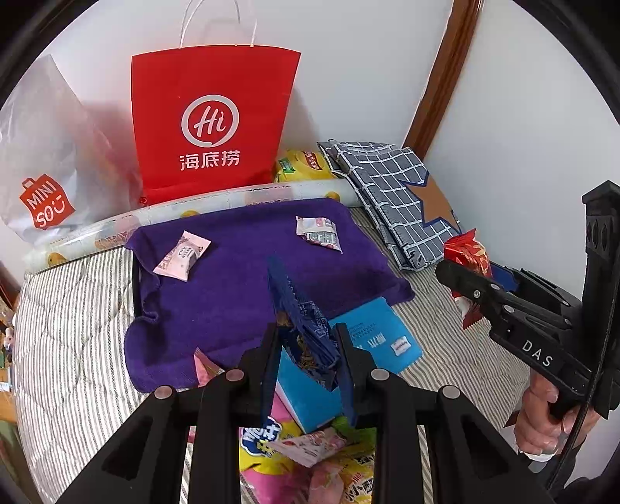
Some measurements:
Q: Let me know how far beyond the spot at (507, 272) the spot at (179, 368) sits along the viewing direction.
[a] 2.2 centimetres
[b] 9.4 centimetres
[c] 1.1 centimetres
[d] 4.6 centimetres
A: d
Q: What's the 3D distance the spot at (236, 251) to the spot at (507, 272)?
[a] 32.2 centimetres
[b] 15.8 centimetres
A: a
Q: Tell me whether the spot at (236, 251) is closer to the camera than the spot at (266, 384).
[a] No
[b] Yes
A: a
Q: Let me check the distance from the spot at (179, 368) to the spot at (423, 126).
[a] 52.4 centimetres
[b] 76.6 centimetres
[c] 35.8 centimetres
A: b
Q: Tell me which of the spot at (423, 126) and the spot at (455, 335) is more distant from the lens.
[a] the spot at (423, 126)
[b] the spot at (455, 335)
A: a
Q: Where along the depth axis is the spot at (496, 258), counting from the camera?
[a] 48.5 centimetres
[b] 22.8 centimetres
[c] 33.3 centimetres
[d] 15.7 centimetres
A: a
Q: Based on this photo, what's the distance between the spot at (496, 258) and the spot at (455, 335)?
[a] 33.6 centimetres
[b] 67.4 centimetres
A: a
